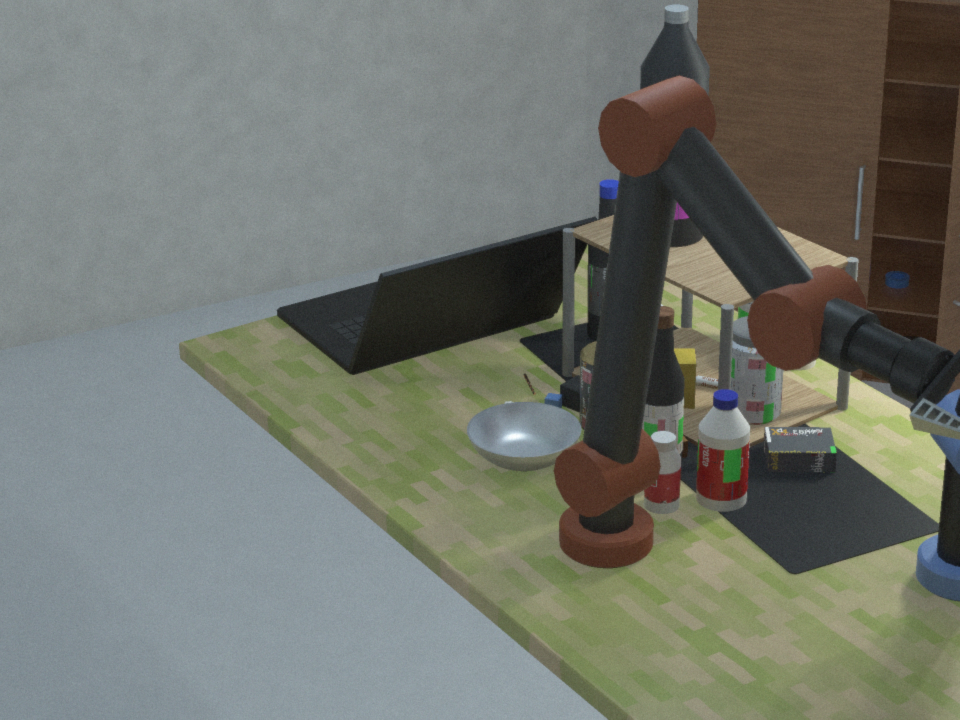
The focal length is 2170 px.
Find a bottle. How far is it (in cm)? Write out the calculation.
Pixel: (723, 455)
Endpoints: (721, 511), (725, 389)
Span in pixels = sqrt((725 - 721)**2 + (511 - 389)**2) = 122 px
Physical span ~ 15.4 cm
Distance = focal length * physical span / span in pixels = 2170 * 15.4 / 122 = 273.9 cm
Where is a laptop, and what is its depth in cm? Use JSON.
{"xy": [438, 302], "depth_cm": 296.5}
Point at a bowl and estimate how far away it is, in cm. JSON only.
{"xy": [523, 434], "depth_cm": 283.4}
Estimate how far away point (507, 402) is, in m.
2.918
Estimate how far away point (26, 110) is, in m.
4.963
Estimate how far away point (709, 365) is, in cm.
300.4
